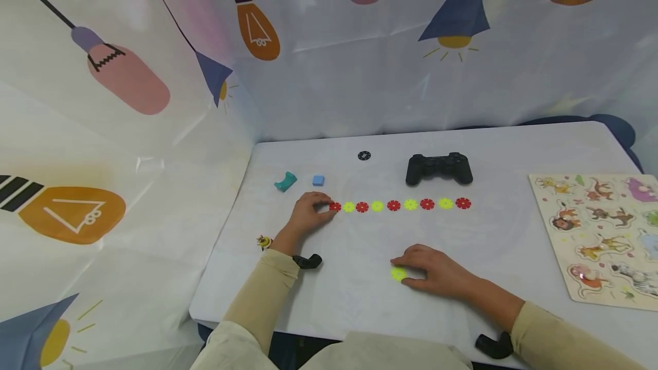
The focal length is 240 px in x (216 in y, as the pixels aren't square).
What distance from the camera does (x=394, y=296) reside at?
481mm

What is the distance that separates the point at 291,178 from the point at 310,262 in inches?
11.33

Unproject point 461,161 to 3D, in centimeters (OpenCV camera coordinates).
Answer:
(32.5, -6.6, 57.6)

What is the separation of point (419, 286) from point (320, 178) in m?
0.388

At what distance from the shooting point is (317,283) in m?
0.528

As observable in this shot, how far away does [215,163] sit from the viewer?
0.620 metres

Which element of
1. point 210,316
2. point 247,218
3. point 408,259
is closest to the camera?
point 408,259

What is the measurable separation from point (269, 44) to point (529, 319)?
2.452 feet

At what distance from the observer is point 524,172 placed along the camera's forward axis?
0.569 metres

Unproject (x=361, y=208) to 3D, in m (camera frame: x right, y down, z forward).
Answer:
(0.085, 0.063, 0.610)

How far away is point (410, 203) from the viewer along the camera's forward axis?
1.936ft

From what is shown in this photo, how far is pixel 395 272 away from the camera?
501 mm

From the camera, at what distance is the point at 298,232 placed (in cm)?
55.7

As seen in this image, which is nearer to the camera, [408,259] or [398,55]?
[408,259]

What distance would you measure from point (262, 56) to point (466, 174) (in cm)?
58.7

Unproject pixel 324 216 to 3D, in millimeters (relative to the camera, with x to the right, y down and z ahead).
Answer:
(-12, 85, 585)

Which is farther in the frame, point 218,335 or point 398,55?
point 398,55

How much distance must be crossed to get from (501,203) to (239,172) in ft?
2.322

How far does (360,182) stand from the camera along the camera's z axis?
661mm

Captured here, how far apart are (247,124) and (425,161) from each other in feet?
1.787

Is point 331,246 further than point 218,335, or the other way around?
point 331,246

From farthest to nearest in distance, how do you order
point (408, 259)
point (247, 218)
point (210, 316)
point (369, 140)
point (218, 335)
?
point (369, 140)
point (247, 218)
point (210, 316)
point (408, 259)
point (218, 335)

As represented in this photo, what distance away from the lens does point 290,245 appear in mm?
546
